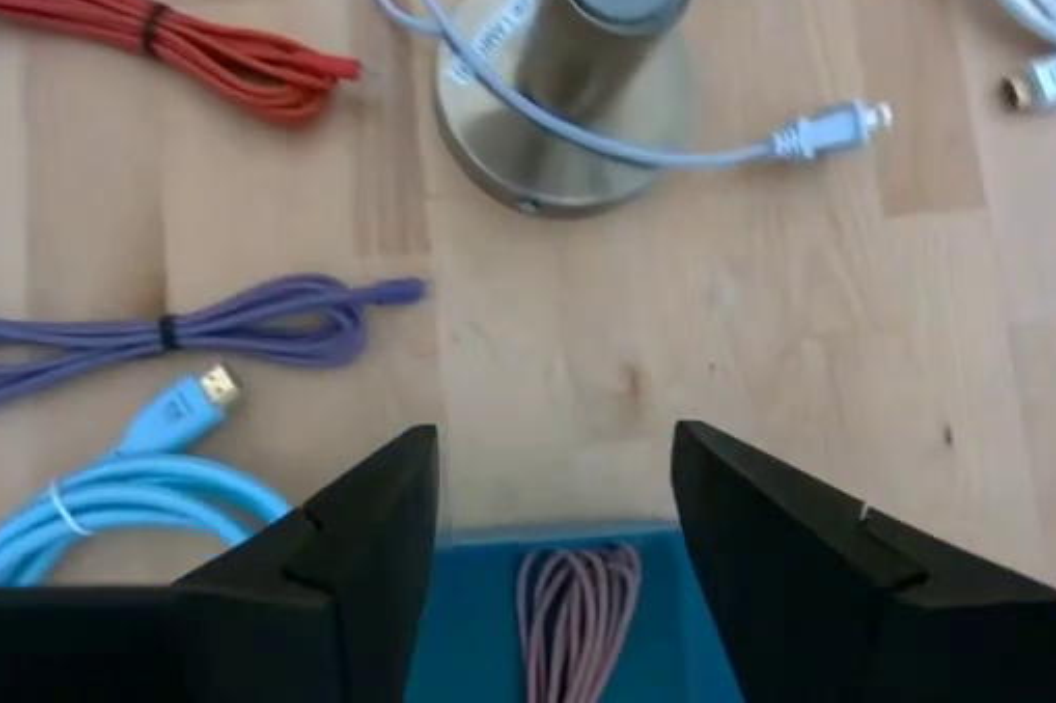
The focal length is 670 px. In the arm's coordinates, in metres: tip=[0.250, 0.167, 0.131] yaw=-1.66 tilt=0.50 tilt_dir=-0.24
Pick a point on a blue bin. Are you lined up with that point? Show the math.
Blue bin: at (469, 631)
Where the gripper would land: (491, 431)
Error right in the picture ≈ -0.008 m
Error up in the picture ≈ -0.069 m
Picture right, in the arm's axes = (cos(yaw), sin(yaw)) = (cos(-1.66), sin(-1.66)) = (-0.089, -0.996)
Picture up, in the arm's axes = (-sin(yaw), cos(yaw)) = (0.996, -0.089)
Move = error right × picture right + error up × picture up = -0.008 × (-0.089, -0.996) + (-0.069) × (0.996, -0.089) = (-0.068, 0.014) m
Goal = tip + move = (0.250, 0.167) + (-0.068, 0.014) = (0.182, 0.181) m
Length of the move = √((-0.068)² + 0.014²) = 0.069 m
Lined up (within 0.02 m)? 0.069 ≥ 0.02, so no
